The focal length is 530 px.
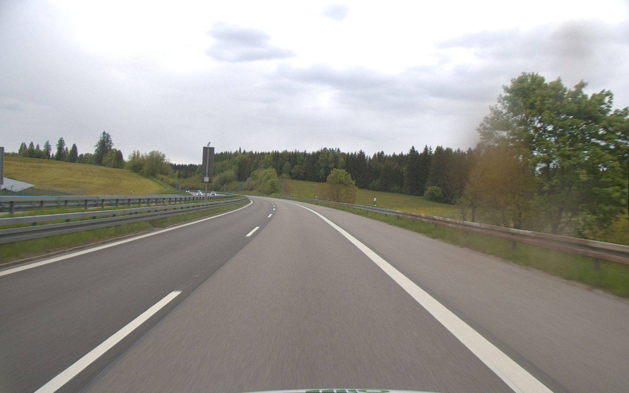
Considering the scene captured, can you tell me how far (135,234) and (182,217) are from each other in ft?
29.9

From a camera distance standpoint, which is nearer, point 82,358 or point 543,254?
point 82,358

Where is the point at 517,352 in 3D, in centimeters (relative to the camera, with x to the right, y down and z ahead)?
(194, 149, 519)

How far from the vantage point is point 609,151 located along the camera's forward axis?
22.5 metres

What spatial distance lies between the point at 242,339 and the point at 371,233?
15868 mm

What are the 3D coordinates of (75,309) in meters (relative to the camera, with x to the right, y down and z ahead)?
(-3.28, 1.49, 7.10)

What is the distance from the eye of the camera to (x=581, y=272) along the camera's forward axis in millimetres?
10077

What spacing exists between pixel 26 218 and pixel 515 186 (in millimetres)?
22338

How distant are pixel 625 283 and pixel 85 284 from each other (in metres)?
9.17

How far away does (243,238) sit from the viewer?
18.7 metres

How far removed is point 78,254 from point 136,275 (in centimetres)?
436

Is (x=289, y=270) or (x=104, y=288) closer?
(x=104, y=288)

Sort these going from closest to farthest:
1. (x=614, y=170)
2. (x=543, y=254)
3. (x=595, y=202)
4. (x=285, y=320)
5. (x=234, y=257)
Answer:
(x=285, y=320)
(x=543, y=254)
(x=234, y=257)
(x=614, y=170)
(x=595, y=202)

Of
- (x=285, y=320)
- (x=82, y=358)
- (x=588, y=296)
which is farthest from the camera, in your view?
(x=588, y=296)

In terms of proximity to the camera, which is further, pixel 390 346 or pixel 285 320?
pixel 285 320

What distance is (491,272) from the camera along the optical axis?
10.7 meters

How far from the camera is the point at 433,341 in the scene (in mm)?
5489

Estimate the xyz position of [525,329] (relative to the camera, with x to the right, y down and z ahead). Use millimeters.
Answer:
(2346, 1480, 6010)

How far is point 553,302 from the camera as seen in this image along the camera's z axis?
7649 millimetres

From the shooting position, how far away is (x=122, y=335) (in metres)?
5.81

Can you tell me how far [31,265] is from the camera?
11.5 metres

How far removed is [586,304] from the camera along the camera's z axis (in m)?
7.60

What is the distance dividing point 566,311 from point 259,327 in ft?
13.5
